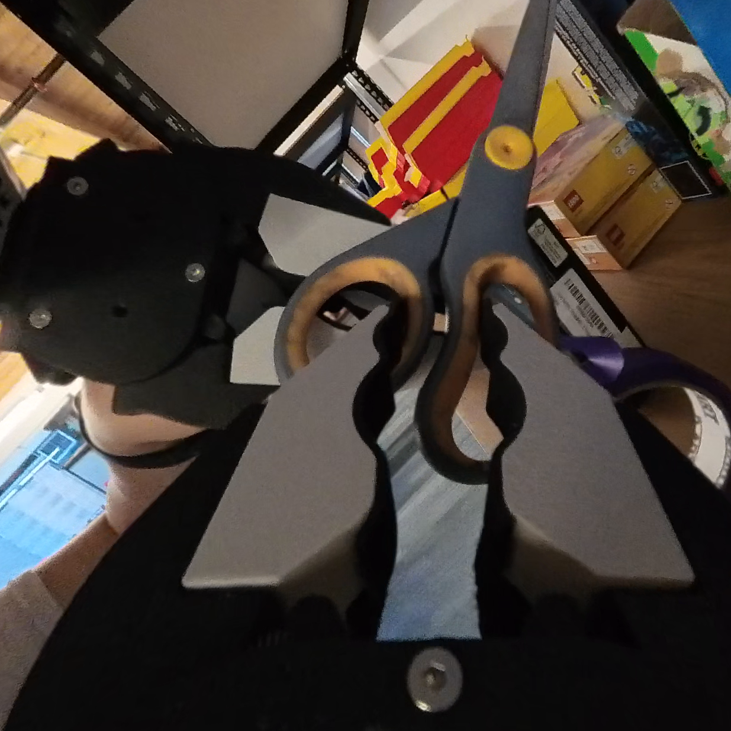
### Is distance camera to pixel 698,63 smaller than 30cm?
[A] No
[B] Yes
[B]

### What distance is pixel 184,578 from the camera at?
[A] 10.7cm
[B] 7.0cm
[B]

### What is the depth value of pixel 682,621?
[A] 2.1cm
[B] 3.4cm
[C] 8.6cm
[D] 5.4cm
[D]

